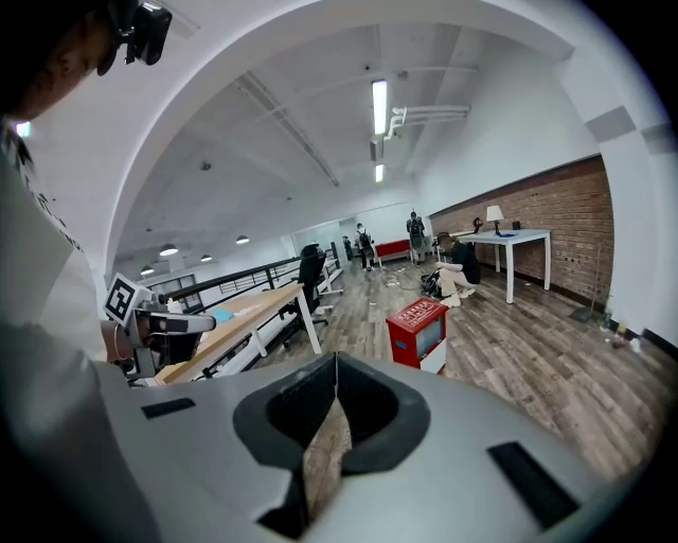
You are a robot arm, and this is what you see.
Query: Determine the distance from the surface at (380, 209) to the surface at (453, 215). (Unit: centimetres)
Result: About 276.4 centimetres, straight-line.
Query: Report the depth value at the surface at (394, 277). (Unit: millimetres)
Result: Looks like 3759 millimetres.
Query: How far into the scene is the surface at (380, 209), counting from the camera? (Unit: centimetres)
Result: 568.5 centimetres from the camera.
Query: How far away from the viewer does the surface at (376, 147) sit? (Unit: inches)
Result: Somewhere near 107.0 inches.
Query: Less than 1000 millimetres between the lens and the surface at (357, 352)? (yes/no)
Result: no
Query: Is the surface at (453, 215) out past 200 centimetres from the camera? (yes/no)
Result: yes
